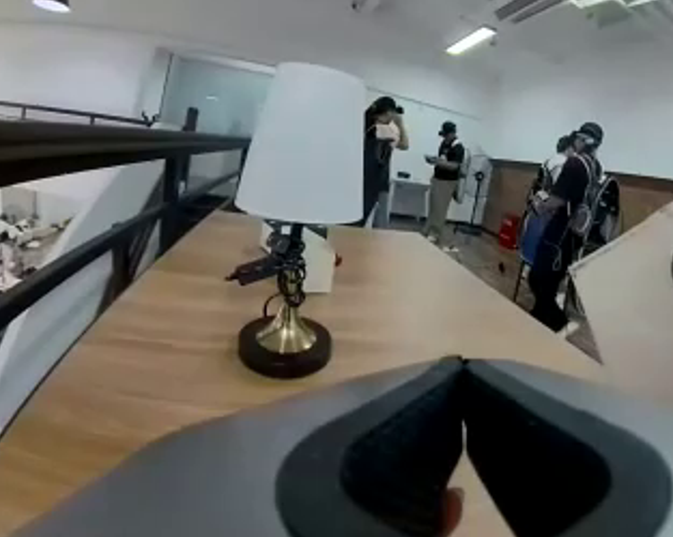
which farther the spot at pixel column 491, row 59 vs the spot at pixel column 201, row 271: spot at pixel column 491, row 59
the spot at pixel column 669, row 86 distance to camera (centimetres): 179.9
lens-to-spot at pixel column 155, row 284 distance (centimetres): 62.8
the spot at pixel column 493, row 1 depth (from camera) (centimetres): 293.5
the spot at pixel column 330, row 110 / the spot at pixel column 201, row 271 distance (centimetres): 49.5
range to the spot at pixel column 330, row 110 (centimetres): 34.6
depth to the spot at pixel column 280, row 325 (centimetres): 46.8
